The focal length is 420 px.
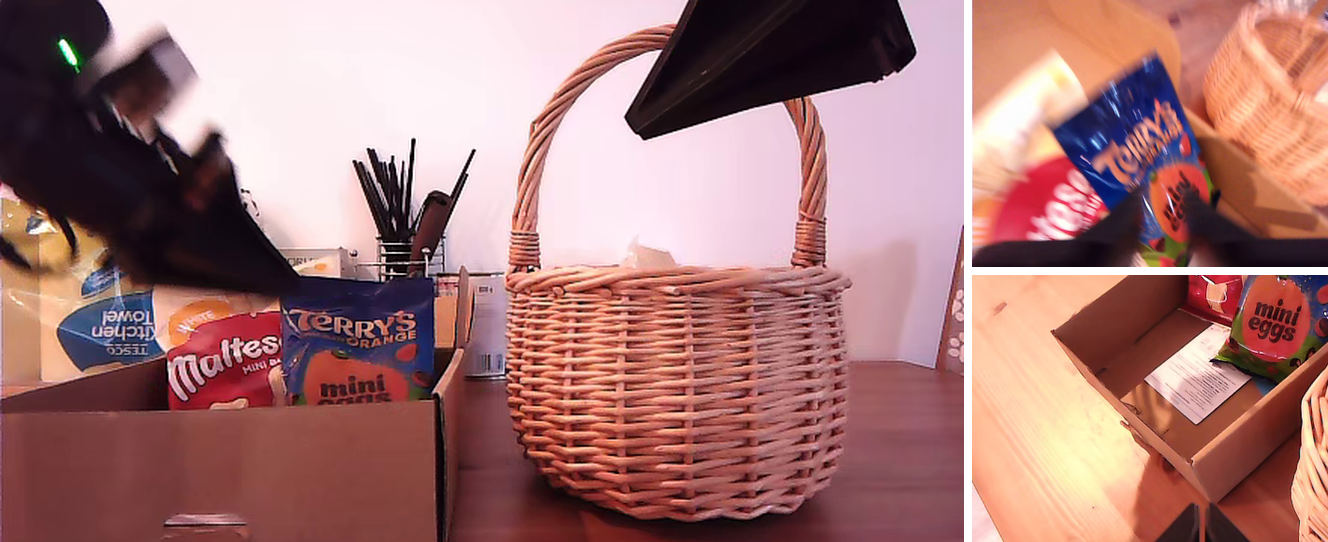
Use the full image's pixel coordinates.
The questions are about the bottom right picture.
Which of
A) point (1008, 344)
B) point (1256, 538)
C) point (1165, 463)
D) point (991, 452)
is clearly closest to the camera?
point (1256, 538)

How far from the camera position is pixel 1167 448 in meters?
0.291

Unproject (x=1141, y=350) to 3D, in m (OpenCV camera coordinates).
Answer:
(-0.009, -0.058, 0.433)

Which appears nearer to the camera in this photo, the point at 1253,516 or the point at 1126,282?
the point at 1253,516

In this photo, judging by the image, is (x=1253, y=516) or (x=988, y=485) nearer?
(x=1253, y=516)

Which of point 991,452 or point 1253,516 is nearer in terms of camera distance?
point 1253,516

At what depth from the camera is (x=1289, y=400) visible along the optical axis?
0.287 meters

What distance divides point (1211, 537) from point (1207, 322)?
0.346 metres

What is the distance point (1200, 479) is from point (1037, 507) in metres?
0.163

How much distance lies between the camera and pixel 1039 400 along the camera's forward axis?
0.443m

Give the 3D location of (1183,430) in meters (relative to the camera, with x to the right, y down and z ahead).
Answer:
(0.028, 0.019, 0.362)

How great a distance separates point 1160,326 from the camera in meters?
0.444

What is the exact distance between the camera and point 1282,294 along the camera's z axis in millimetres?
336

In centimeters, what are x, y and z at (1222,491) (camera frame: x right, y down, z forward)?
(5.3, 6.2, 30.7)

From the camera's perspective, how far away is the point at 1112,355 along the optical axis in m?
0.436

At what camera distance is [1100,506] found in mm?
349

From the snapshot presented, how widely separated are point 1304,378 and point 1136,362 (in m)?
0.188

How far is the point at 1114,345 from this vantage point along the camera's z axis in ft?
1.413

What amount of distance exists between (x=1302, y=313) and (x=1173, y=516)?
0.187 metres

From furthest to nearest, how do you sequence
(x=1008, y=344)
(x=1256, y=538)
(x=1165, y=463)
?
(x=1008, y=344)
(x=1165, y=463)
(x=1256, y=538)

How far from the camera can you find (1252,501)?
308 mm

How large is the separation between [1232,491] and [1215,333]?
0.167 metres

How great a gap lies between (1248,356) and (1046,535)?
22.3 cm
